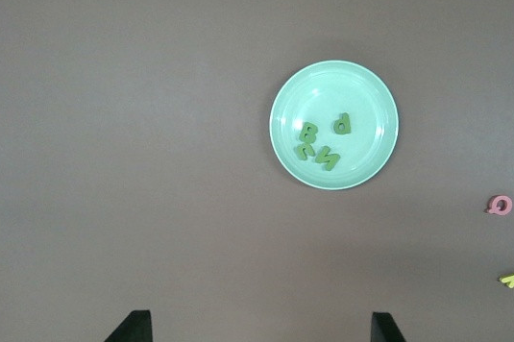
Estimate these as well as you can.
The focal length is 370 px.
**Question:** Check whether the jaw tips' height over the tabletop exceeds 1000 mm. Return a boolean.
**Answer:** False.

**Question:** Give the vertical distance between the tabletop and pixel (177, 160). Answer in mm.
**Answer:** It's 0 mm up.

